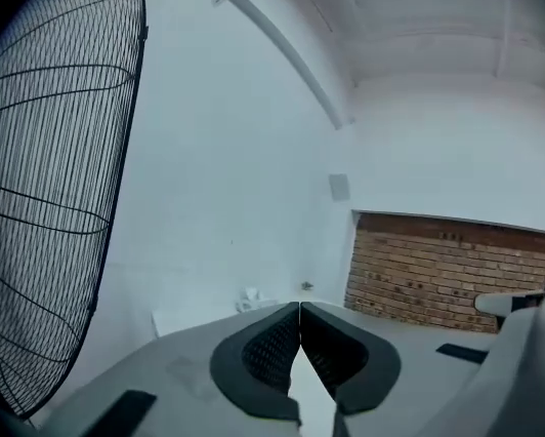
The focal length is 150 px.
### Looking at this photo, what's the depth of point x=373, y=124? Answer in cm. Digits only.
108.2

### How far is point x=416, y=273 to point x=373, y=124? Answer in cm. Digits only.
128.6

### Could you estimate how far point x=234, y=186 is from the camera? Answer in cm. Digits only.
58.6

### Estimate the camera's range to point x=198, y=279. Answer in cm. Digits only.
49.7

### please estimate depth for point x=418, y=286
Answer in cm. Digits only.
74.9

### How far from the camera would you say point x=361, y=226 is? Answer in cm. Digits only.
116.9

